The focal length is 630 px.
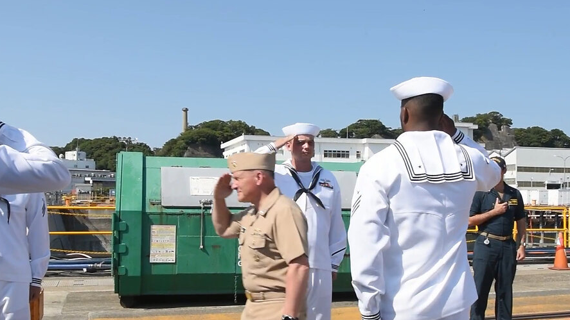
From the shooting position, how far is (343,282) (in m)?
9.42

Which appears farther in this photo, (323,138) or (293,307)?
(323,138)

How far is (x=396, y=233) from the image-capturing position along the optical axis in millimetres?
3328

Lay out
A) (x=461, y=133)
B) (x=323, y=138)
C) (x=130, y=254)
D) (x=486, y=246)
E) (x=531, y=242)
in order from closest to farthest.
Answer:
(x=461, y=133)
(x=486, y=246)
(x=130, y=254)
(x=531, y=242)
(x=323, y=138)

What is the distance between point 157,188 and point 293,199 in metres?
4.07

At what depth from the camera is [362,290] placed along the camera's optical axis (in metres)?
3.22

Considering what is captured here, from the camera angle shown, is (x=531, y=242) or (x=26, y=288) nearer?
(x=26, y=288)

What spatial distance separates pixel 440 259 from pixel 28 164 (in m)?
2.09

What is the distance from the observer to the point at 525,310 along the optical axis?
29.2 feet

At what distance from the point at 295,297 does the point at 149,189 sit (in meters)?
5.78

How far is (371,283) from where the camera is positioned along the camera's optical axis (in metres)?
3.21

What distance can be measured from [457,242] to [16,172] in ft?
7.35

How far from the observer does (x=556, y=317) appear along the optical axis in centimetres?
826

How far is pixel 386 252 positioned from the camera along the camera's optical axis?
335 centimetres

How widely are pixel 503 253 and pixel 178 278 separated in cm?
436

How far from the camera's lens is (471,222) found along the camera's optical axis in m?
7.17

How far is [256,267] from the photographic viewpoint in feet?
11.6

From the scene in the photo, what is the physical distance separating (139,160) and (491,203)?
474 centimetres

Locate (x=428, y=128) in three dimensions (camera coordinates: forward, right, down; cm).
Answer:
(351, 80, -17)

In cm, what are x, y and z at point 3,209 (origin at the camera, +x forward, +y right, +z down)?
(430, -192, 34)

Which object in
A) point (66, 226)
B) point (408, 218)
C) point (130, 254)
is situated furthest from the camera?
point (66, 226)

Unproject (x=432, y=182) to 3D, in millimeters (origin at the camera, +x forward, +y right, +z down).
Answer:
(3343, 780, 120)

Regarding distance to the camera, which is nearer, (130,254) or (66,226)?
(130,254)
